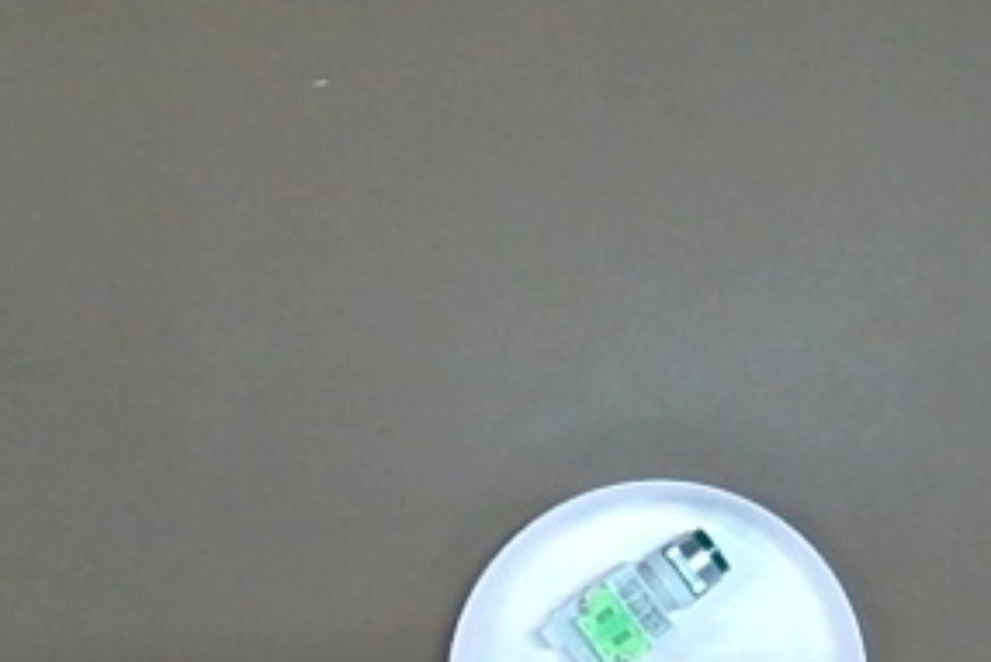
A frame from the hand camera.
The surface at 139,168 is 0.0 cm above the tabletop.
